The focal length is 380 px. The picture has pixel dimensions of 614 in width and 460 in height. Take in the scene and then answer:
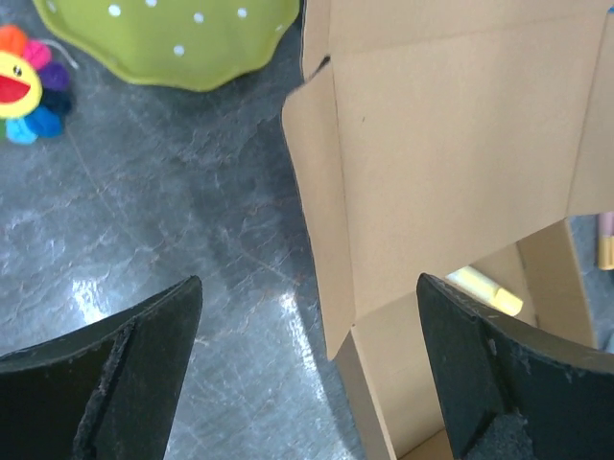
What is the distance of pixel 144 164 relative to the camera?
0.277m

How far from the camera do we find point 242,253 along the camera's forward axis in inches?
12.11

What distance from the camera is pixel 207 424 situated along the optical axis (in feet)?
0.989

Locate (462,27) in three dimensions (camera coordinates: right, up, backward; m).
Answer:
(0.093, 0.126, -0.230)

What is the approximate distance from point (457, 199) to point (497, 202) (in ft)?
0.161

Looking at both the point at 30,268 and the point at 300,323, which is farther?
the point at 300,323

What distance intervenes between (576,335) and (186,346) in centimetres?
43.7

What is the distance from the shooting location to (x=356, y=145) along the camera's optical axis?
0.223m

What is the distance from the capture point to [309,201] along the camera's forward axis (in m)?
0.198

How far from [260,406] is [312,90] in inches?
10.27

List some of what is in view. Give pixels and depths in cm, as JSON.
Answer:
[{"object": "flower toy", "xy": [24, 82], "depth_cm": 23.2}]

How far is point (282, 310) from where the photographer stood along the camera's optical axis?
1.059 ft

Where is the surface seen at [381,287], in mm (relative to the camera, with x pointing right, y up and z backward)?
(51, -41, -278)

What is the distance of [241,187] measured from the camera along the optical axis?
1.003 ft

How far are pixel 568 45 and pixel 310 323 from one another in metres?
0.299

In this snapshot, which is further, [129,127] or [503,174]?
[503,174]

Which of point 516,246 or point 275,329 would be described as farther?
point 516,246

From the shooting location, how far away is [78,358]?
0.232 ft
